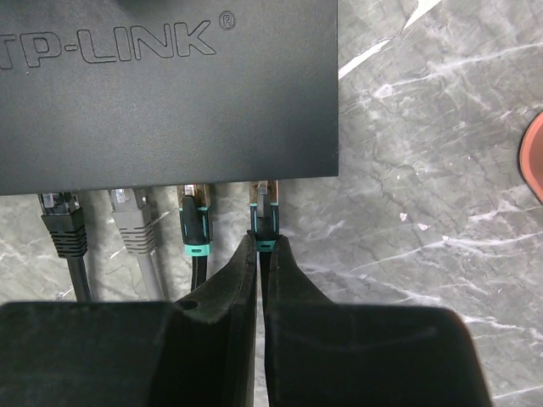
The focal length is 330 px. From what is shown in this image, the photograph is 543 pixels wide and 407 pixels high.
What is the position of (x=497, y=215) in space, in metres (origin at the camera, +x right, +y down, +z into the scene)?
(0.102, 0.007, 0.154)

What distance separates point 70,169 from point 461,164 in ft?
0.520

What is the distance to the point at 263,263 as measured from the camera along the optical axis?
0.106 metres

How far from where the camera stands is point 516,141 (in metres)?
0.143

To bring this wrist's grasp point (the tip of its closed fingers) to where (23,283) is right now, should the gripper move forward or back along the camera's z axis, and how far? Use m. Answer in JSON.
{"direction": "forward", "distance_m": 0.018}

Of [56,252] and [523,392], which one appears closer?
[56,252]

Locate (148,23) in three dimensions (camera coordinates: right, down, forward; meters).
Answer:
(-0.042, -0.058, 0.108)

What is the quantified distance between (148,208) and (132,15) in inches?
2.94

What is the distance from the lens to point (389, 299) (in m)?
0.169

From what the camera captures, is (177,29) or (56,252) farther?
(56,252)

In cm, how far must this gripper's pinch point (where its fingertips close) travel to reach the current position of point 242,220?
1.6

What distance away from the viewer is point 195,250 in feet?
0.480

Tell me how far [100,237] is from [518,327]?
0.715 feet

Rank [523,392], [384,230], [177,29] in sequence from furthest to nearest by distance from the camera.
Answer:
[523,392] > [384,230] > [177,29]

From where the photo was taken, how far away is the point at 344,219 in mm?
155

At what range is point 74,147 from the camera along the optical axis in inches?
4.65

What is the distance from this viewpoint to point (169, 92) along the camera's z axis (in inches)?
4.48

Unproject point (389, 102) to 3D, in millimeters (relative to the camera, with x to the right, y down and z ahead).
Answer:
(46, -41, 138)

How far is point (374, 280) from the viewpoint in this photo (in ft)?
0.542

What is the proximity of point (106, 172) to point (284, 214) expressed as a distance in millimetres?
75

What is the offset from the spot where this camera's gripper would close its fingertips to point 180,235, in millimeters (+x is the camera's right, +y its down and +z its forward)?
(-41, -3, 9)

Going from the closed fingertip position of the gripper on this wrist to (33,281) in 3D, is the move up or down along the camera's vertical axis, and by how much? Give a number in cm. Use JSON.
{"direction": "down", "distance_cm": 2.2}

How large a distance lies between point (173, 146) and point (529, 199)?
0.515 feet

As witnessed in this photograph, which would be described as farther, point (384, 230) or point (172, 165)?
point (384, 230)

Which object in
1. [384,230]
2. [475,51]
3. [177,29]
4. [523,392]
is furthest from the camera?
[523,392]

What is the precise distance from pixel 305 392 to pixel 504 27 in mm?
156

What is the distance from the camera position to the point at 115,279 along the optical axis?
0.166m
